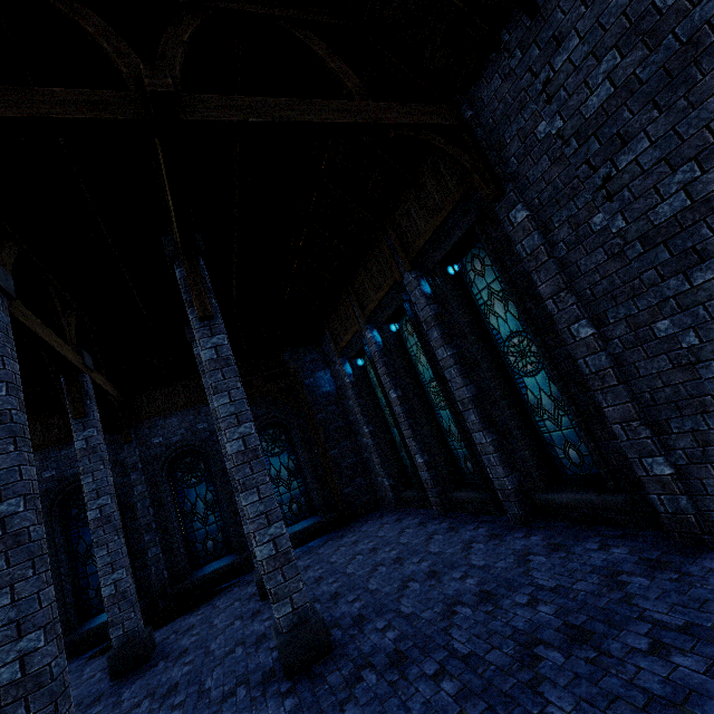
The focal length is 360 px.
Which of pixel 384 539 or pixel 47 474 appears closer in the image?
pixel 384 539

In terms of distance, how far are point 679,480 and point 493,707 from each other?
3.41 meters

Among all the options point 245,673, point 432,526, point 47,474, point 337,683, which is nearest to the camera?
point 337,683

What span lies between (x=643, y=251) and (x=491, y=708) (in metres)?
4.98

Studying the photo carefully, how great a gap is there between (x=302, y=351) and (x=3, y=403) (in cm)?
1031

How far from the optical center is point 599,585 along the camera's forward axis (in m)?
4.34

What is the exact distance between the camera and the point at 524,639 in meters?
3.93

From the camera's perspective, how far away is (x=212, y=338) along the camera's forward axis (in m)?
6.20

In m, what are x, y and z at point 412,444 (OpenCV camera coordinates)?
(1.57, 2.48, 10.12)

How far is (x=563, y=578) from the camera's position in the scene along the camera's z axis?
4758mm

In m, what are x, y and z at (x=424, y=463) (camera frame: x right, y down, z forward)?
(1.87, 2.95, 9.88)

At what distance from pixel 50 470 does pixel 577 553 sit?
1394 cm

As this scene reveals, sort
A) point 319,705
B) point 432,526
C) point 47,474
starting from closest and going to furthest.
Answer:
1. point 319,705
2. point 432,526
3. point 47,474

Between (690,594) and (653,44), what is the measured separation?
563 centimetres

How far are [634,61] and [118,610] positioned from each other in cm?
1234

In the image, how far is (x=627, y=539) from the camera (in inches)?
200

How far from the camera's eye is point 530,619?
13.8ft

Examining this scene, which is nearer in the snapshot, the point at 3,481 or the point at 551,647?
the point at 551,647

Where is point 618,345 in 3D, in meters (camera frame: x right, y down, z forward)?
(3.41, -0.15, 4.65)

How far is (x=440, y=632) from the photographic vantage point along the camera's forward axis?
4.65 m

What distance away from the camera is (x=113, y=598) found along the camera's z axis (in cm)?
765

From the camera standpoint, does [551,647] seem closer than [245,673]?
Yes

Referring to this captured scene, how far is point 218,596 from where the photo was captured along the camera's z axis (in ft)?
34.0
